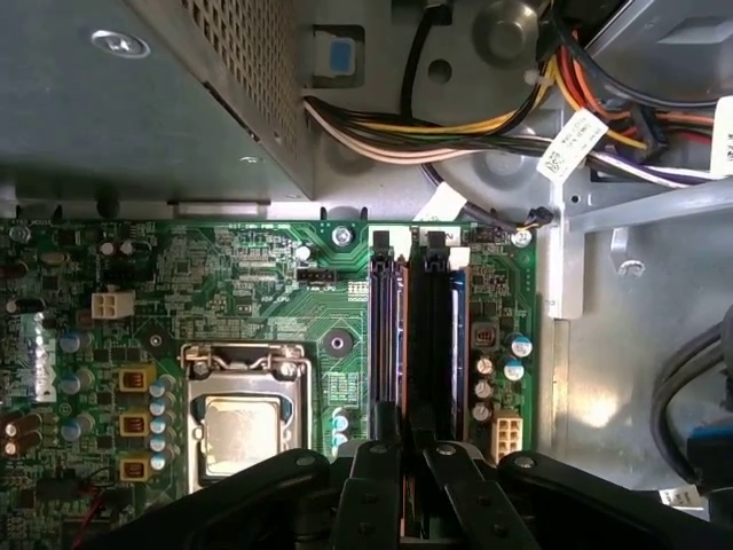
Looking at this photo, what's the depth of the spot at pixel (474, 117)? 7.5 inches
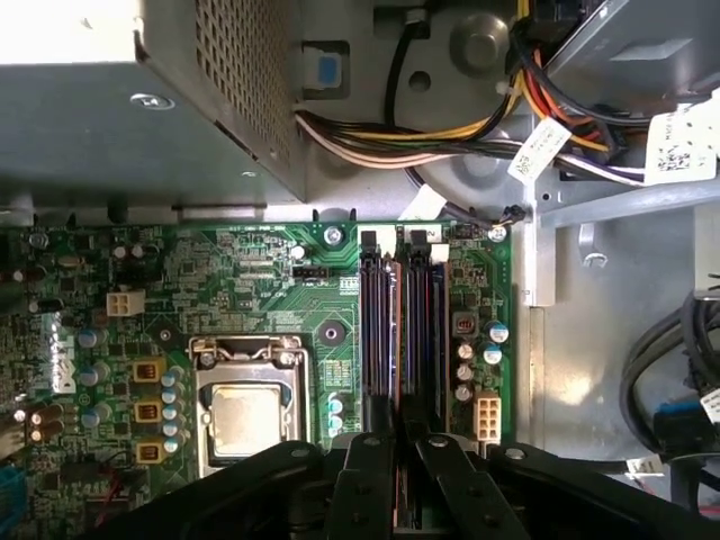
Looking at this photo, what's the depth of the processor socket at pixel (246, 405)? 7.7 inches
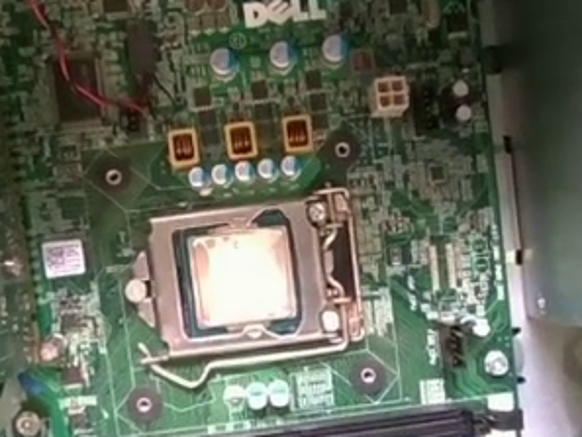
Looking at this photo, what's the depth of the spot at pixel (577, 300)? 9.1 inches
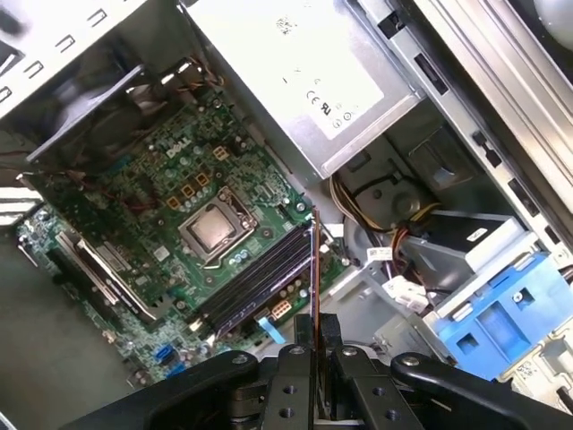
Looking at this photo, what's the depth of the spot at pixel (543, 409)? 3.2 inches
